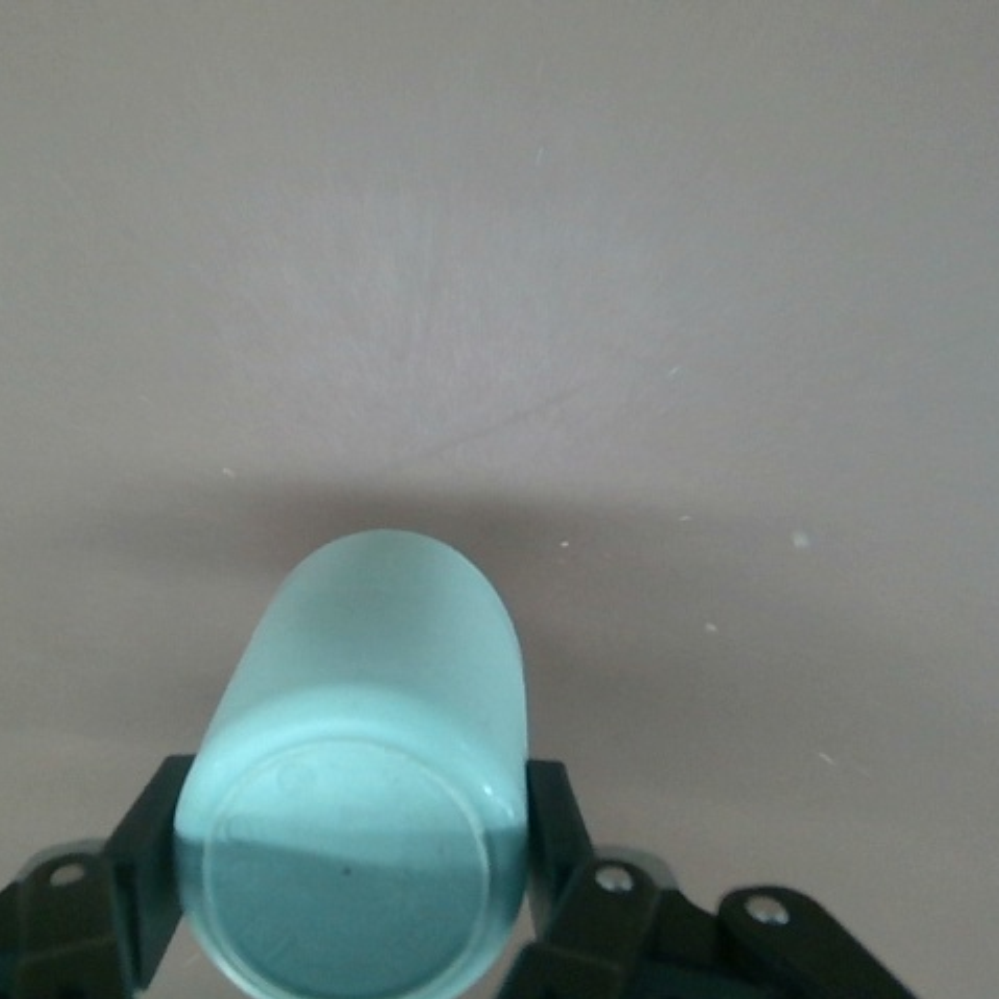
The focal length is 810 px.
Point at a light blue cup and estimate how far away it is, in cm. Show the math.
Position in the image: (350, 814)
Edges: (193, 767), (523, 767)
Size in the image = 523 - 193 = 330 px
Physical size ~ 5.2 cm
Depth = focal length * physical size / size in the image = 810 * 5.2 / 330 = 12.8 cm
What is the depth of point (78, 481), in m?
0.278
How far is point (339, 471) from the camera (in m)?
0.276
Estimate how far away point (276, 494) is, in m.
0.277
